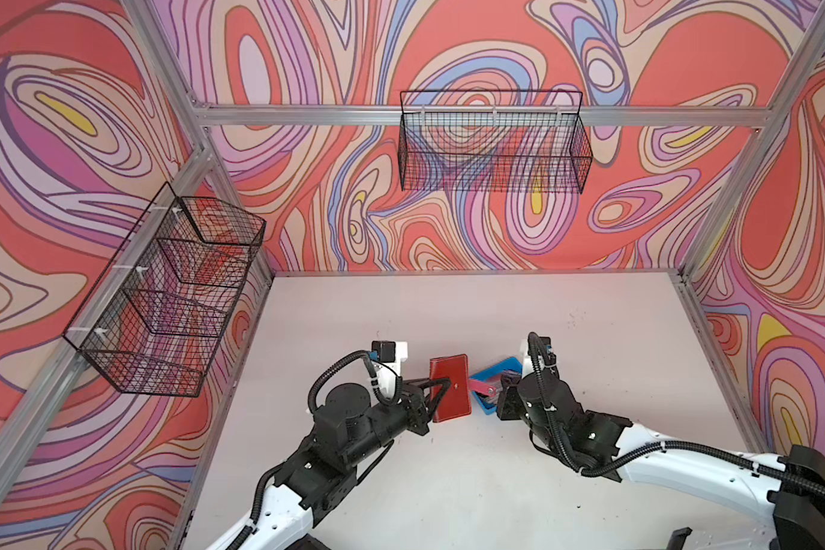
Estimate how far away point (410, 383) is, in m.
0.679
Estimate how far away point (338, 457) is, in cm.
57.5
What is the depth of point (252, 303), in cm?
120.9
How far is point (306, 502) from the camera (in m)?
0.528
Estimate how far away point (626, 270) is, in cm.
129.7
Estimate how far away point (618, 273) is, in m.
1.297
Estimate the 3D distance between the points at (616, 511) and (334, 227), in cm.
93.7
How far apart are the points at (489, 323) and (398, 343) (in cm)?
50.0
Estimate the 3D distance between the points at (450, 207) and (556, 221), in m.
0.285
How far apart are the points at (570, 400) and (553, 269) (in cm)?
72.3
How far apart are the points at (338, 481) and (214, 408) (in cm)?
60.6
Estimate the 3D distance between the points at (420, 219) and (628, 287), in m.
0.621
